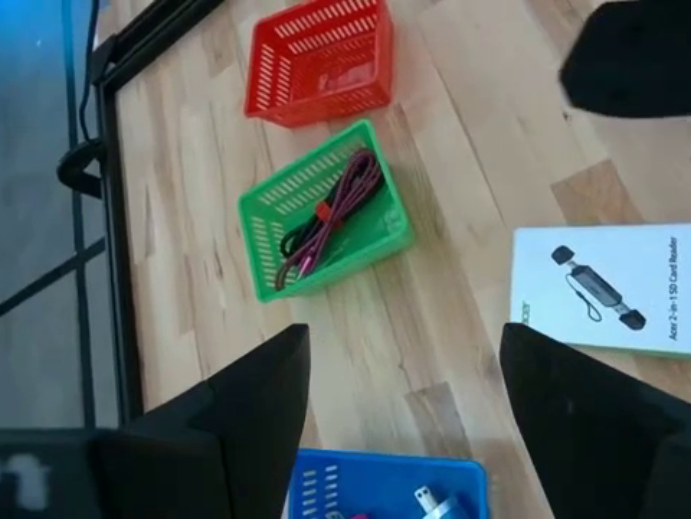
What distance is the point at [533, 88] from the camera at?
0.385 m
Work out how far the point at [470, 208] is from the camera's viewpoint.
0.390 m
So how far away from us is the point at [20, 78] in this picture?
3.038 m
